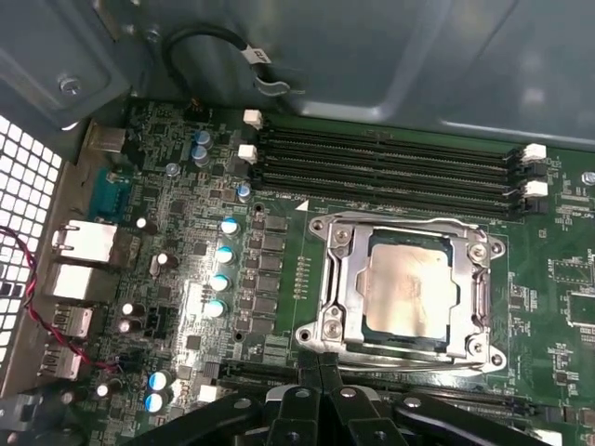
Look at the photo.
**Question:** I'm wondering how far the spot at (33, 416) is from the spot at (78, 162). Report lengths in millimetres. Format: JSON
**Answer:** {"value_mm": 110}

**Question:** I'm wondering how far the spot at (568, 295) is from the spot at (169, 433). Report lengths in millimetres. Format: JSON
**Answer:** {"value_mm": 196}

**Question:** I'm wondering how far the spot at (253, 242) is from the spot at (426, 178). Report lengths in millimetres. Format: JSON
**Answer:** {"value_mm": 99}

